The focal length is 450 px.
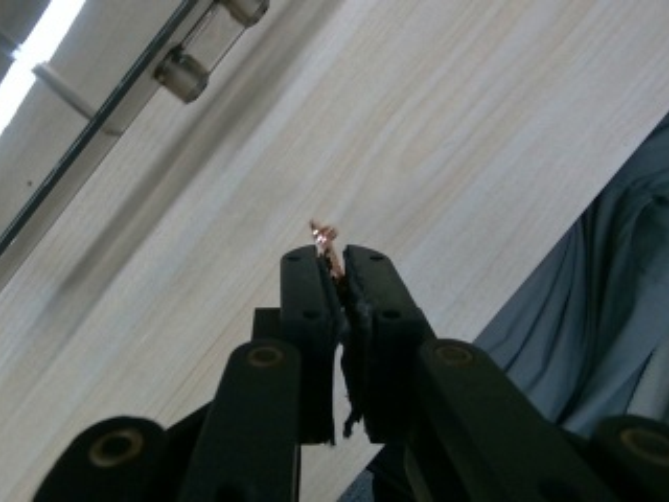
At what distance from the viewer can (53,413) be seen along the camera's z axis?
0.162 meters

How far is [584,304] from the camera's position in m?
0.248

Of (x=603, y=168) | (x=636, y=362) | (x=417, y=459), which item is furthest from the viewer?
(x=636, y=362)

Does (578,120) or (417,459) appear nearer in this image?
(417,459)

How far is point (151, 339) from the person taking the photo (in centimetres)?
16.4

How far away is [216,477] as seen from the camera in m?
0.048

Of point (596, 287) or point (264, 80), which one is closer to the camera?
point (264, 80)

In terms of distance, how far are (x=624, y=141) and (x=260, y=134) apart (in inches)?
5.43

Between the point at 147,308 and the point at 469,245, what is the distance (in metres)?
0.124

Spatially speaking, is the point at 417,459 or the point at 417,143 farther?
the point at 417,143

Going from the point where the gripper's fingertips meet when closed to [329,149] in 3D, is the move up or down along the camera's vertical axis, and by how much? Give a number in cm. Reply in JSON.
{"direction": "up", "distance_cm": 4.3}

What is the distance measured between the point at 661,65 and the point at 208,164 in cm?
17.3

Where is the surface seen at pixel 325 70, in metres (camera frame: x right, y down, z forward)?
(-0.004, -0.065, 0.161)

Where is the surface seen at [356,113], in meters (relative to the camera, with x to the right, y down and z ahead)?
(0.008, -0.050, 0.165)

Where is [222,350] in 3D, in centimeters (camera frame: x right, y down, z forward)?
(-4.3, 3.8, 16.9)

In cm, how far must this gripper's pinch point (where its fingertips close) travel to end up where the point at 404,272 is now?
6.8

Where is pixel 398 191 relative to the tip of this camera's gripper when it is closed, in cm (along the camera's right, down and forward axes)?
(2.3, -2.9, 5.8)

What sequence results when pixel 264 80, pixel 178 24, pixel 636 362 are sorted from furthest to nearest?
1. pixel 636 362
2. pixel 264 80
3. pixel 178 24

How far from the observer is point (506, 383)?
0.066 metres

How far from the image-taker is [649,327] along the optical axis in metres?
0.221

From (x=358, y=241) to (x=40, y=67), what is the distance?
0.418ft

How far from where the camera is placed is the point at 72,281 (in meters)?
0.157

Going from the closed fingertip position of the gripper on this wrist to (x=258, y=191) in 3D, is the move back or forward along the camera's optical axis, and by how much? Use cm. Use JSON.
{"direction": "forward", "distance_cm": 5.0}

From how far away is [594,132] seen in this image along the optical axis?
0.589 ft

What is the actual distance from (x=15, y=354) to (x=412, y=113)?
172 millimetres

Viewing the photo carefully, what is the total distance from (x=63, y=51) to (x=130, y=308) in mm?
93

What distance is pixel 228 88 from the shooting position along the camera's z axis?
0.515 feet
